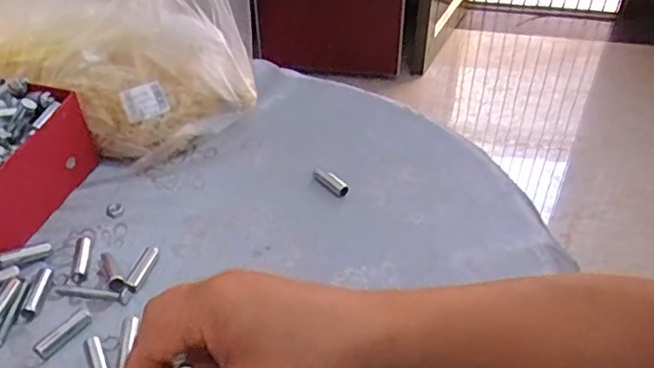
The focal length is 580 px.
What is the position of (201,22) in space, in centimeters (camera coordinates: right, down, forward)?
(-11.6, -15.0, 54.0)

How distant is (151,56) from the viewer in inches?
21.42

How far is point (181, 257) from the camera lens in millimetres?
466

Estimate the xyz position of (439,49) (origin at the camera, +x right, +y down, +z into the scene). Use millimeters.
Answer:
(550, -658, 2836)

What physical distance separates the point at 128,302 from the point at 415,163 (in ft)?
0.93

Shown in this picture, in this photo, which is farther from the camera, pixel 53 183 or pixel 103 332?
pixel 53 183

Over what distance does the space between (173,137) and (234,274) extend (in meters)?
0.27

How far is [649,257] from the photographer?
5.468 ft

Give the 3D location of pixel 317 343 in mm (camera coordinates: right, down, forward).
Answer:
(-5, 79, 288)

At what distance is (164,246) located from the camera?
1.558 feet

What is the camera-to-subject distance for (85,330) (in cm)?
41.0

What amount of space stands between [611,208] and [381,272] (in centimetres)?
148.6

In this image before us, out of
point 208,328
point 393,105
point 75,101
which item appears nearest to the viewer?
point 208,328

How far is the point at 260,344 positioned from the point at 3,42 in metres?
0.45

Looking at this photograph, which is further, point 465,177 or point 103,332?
point 465,177

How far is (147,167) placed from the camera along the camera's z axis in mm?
549

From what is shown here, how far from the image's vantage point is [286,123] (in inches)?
24.48

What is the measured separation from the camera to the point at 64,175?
1.670 feet

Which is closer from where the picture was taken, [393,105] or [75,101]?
[75,101]

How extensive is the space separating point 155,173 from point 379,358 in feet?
1.06

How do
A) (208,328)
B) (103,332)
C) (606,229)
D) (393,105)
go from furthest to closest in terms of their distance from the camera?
(606,229) > (393,105) > (103,332) > (208,328)

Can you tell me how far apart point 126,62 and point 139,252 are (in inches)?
7.37

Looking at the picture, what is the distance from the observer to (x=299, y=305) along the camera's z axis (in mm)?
296
